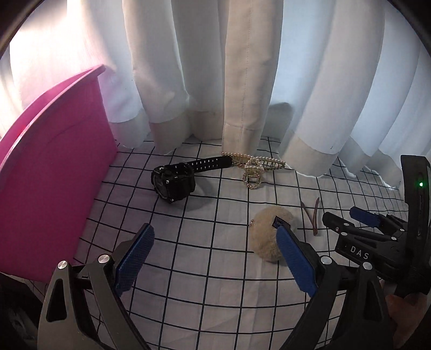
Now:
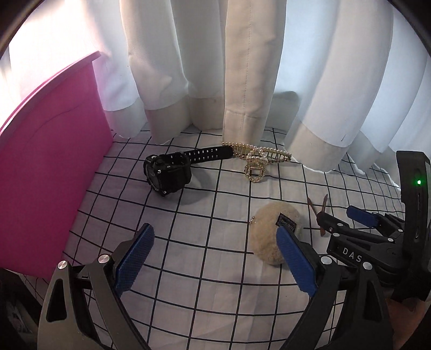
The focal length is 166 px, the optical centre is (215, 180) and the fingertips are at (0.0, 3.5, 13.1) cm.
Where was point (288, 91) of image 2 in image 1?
[282, 102]
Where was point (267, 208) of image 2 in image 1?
[264, 212]
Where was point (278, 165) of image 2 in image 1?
[274, 172]
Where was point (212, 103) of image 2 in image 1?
[212, 116]
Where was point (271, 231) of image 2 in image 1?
[268, 232]
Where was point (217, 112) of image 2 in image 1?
[216, 124]
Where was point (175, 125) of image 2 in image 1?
[177, 136]
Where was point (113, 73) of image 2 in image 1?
[117, 86]
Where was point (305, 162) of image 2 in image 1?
[298, 168]
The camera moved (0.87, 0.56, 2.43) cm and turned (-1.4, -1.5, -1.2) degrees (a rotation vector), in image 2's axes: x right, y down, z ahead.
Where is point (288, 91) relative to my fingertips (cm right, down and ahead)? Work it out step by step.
Match in image 1: (282, 102)
Lens distortion: too large to triangulate
Estimated depth ≈ 24.3 cm
Right of the camera ≈ 12.9 cm
Down from the camera ≈ -15.8 cm
From the fingertips = (right, down, depth) − fingertips = (12.9, -15.8, 24.3) − (0.0, 3.5, 13.1) = (12.9, -19.3, 11.2) cm
Between the fingers? no
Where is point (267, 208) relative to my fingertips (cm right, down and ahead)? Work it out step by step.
Match in image 1: (264, 212)
Lens distortion: small
Without the rotation = (264, 212) rotated by (1.4, 1.5, 1.2) degrees = (268, 209)
Disparity in x = 268 − 267 = 1 px, too small to triangulate
Estimated depth ≈ 17.3 cm
Right of the camera ≈ 5.6 cm
Down from the camera ≈ 3.1 cm
From the fingertips = (right, down, depth) − fingertips = (5.6, 3.1, 17.3) − (0.0, 3.5, 13.1) = (5.6, -0.4, 4.2) cm
Between the fingers? no
